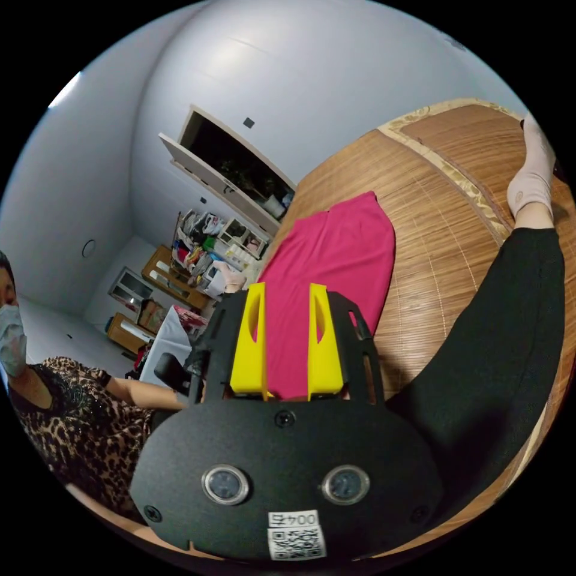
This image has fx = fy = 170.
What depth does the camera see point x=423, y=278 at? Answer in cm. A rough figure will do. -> 28
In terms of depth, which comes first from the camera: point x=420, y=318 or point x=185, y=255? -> point x=420, y=318
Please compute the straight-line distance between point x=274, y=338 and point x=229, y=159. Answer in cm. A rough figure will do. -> 414
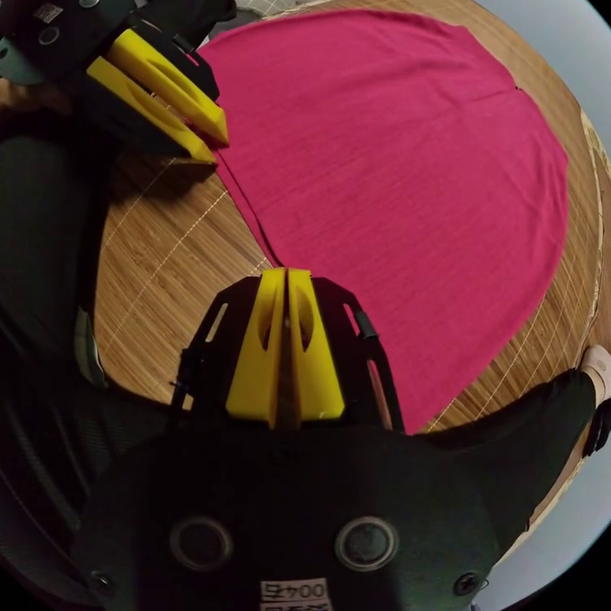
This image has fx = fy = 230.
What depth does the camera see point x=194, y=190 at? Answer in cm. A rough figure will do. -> 22
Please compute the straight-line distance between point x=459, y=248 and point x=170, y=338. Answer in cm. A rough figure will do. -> 37
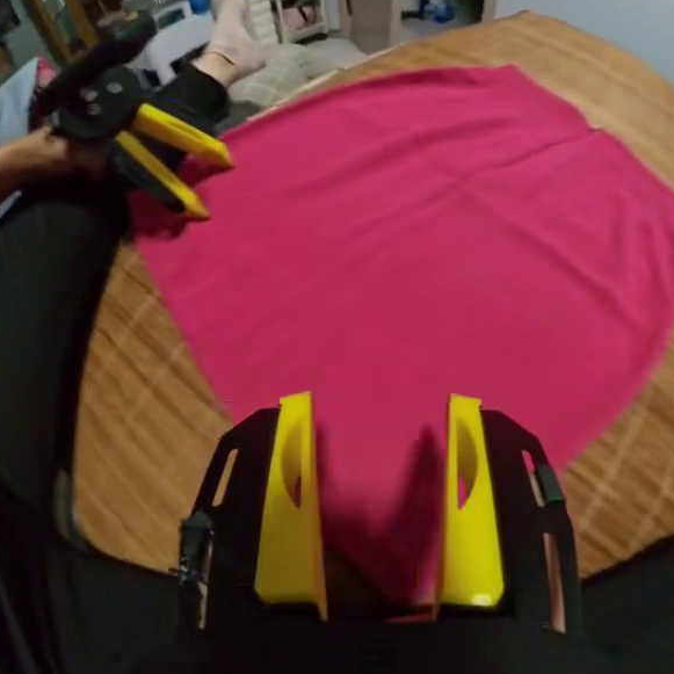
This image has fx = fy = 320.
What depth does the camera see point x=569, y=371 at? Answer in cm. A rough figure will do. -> 28
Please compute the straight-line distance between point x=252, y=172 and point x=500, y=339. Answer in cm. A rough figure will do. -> 39
